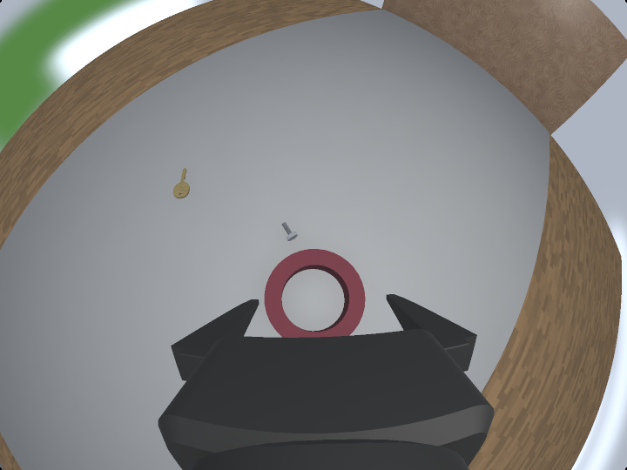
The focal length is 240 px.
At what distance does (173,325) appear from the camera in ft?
0.825

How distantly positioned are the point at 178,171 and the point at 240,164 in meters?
0.099

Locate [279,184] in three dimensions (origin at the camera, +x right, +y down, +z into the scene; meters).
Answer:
(-0.048, -0.070, 0.331)

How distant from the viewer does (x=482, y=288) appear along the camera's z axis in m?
0.314

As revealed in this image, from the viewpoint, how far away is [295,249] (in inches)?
11.92

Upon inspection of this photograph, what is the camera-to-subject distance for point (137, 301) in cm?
25.3

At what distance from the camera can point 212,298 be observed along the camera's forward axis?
0.270 metres

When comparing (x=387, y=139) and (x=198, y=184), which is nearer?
(x=198, y=184)

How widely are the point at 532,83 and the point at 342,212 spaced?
94.3 cm

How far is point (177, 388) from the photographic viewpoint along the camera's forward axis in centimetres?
22.4

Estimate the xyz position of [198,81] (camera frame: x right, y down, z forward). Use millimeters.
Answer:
(-239, -321, 397)

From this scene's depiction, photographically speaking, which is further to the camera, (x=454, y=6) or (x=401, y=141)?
(x=454, y=6)

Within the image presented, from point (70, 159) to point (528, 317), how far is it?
8.340ft

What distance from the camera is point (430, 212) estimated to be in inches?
13.63

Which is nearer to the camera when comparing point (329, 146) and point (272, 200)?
point (272, 200)

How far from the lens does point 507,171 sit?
1.366ft

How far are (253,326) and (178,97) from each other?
1.448ft
